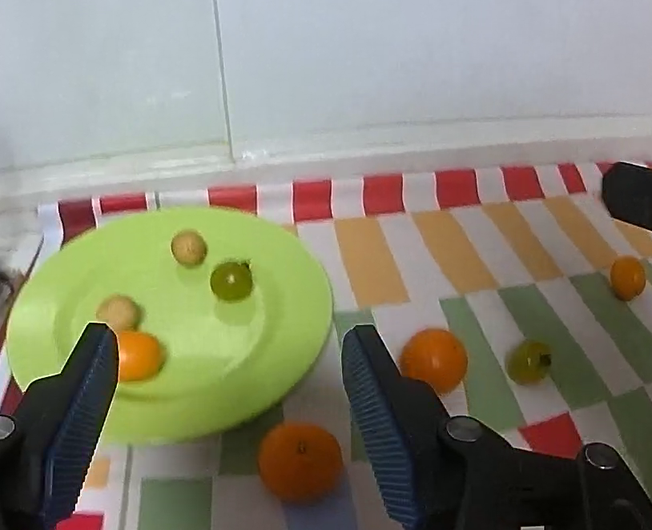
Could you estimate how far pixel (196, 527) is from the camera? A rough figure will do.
It's 21 cm away.

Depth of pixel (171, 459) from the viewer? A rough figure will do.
It's about 24 cm away.

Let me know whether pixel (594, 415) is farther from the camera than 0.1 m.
yes

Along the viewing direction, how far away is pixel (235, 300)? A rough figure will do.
Looks like 33 cm.

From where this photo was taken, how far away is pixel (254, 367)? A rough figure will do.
Its depth is about 28 cm.

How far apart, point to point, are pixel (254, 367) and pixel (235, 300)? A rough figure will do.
Around 6 cm.

